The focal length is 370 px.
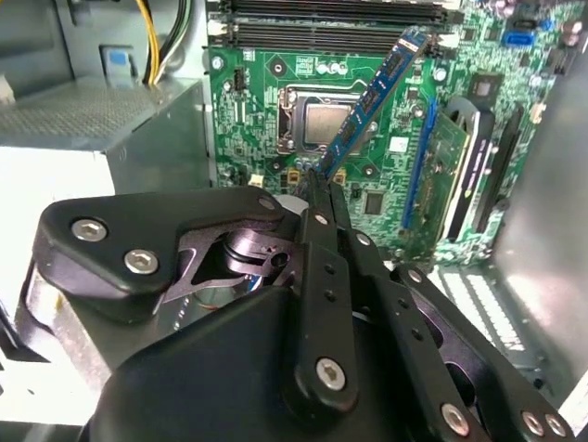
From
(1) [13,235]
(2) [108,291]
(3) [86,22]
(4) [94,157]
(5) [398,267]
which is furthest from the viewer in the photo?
(3) [86,22]

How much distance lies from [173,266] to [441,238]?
20.7 centimetres

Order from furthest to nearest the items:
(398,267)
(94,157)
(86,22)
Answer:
1. (86,22)
2. (94,157)
3. (398,267)

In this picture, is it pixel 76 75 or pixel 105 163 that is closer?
pixel 105 163

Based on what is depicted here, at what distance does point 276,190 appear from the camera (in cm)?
31.1

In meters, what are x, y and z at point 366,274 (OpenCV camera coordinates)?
(0.022, 0.016, 0.111)

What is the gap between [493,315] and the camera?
0.949 ft

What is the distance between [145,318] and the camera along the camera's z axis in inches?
2.93

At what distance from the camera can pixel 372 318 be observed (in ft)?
0.32

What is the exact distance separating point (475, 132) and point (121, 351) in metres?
0.21

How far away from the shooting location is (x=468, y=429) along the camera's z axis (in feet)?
0.22

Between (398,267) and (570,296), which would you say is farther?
(570,296)

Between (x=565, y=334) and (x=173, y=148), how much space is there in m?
0.28

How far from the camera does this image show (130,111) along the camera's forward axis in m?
0.20

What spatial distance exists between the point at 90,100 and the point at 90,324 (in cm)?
19.0

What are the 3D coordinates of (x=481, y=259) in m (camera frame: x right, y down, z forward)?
(0.173, 0.035, 0.338)

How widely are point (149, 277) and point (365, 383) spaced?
0.160 ft

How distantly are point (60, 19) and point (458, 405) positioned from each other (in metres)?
0.33

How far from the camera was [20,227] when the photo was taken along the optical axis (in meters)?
0.17

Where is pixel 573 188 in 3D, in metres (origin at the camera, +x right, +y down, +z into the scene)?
(0.184, -0.022, 0.240)

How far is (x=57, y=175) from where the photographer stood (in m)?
0.15

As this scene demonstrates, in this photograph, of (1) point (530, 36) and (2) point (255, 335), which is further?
(1) point (530, 36)

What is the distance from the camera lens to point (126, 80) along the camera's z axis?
0.868ft
